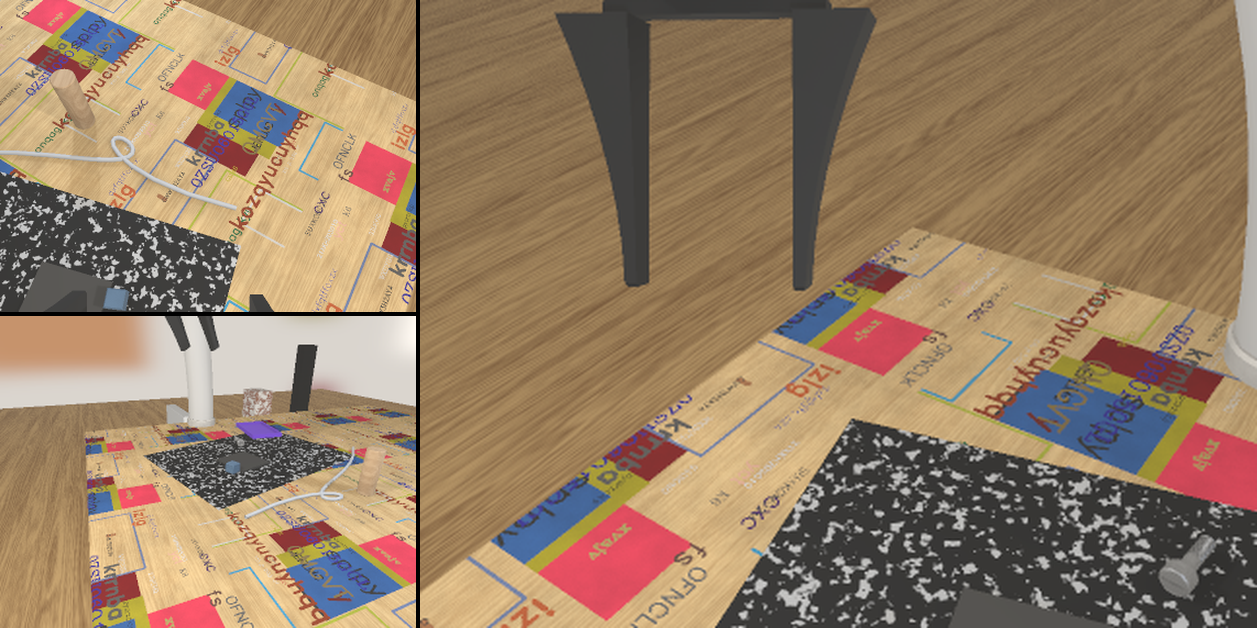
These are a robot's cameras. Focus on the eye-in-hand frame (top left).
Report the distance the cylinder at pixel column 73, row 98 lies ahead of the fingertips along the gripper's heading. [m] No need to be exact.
approximately 0.26 metres
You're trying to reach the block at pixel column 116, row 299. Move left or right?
left
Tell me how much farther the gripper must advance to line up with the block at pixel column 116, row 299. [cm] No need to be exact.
approximately 20 centimetres
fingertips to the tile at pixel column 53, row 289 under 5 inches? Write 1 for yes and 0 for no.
0
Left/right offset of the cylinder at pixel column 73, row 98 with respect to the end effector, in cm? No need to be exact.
left: 14 centimetres
